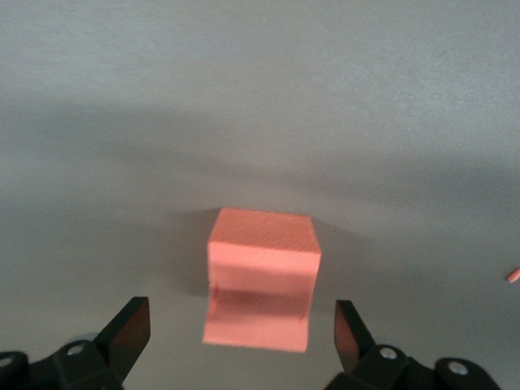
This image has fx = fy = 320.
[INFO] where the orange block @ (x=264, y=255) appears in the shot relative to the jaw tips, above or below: Above
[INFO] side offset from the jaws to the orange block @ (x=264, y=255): 1.1 centimeters right
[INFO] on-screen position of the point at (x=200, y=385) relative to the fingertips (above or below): Below
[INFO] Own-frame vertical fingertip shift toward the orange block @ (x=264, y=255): Up
